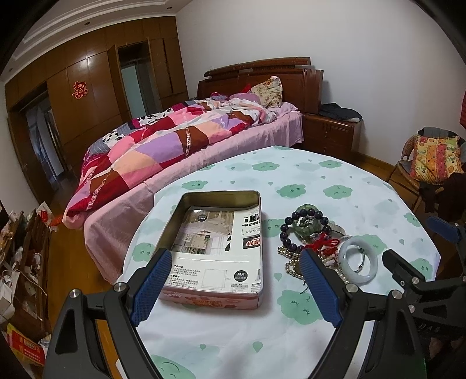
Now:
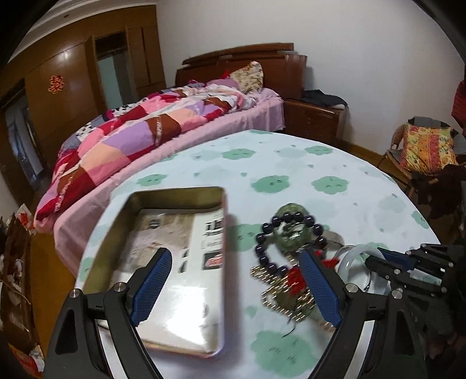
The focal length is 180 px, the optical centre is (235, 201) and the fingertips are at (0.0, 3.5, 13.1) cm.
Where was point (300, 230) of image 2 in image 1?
[312, 222]
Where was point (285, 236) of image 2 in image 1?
[301, 226]
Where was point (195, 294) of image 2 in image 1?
[237, 265]
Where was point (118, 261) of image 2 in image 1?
[172, 244]
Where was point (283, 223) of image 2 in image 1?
[300, 217]
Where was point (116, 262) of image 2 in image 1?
[171, 245]
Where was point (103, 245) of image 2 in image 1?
[164, 232]
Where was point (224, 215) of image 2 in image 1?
[259, 212]
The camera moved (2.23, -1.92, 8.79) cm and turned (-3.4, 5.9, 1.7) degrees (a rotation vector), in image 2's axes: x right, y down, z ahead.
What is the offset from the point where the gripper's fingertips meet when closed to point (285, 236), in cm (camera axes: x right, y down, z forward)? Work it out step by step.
Match in image 1: (301, 226)
Lens distortion: small
With the camera's turn undone = (301, 226) rotated by (3.4, -5.9, -1.7) degrees = (281, 213)
Parallax in y = 213 - 236 = -23 px
Pixels from centre = 213 - 201 = 12 px
Depth = (focal length · move down - pixels from centre · move ahead) / parallax = (180 · (-1.92) - 12 · 8.79) / (-23) = (-345.6 - 105.48) / (-23) = -451.08 / (-23) = 19.6 cm
Right of the camera ≈ 5.7 cm
Down from the camera ≈ 4.0 cm
Offset = (right, down, depth) - fingertips = (5.7, 4.0, 19.6) - (0.0, 3.5, 13.1) = (5.7, 0.5, 6.5) cm
Between the fingers? no
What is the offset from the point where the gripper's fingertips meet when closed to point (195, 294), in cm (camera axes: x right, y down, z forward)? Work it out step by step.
Match in image 1: (237, 265)
Lens distortion: too large to triangulate
Estimated depth ≈ 16.7 cm
Right of the camera ≈ -4.1 cm
Down from the camera ≈ 9.8 cm
Offset = (right, down, depth) - fingertips = (-4.1, 9.8, 16.7) - (0.0, 3.5, 13.1) = (-4.1, 6.3, 3.6) cm
Between the fingers? no
